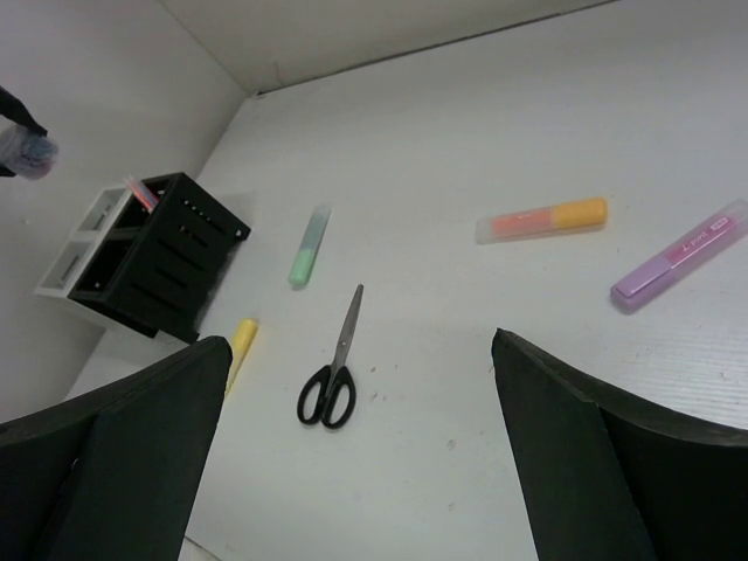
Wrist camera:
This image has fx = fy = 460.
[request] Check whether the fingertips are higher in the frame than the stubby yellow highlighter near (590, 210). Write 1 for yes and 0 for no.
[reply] 0.
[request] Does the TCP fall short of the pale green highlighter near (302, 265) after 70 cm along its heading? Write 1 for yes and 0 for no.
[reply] 0
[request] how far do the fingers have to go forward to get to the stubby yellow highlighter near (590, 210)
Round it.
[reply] The fingertips would come level with the stubby yellow highlighter near (590, 210) after a forward move of 22 cm.
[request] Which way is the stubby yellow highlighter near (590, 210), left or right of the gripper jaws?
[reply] From the hand's current position, the stubby yellow highlighter near (590, 210) is to the right.
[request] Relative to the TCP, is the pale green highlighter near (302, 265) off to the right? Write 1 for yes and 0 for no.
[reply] 0
